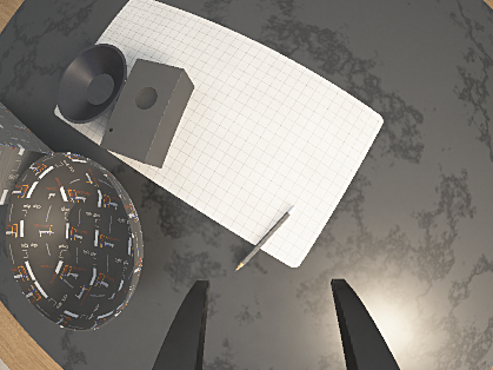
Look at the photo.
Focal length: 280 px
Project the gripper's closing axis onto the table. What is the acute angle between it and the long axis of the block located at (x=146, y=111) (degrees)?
around 70 deg
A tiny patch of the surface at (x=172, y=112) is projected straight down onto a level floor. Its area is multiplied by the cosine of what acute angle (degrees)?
around 90 deg
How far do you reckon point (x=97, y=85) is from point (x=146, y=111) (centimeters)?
around 15 centimetres
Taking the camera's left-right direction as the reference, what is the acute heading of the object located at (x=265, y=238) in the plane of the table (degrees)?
around 47 deg
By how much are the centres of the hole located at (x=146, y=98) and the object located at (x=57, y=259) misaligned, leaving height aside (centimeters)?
around 21 centimetres
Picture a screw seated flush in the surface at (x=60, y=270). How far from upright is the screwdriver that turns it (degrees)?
around 49 deg
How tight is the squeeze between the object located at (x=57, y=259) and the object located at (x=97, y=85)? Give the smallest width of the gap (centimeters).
around 6 centimetres
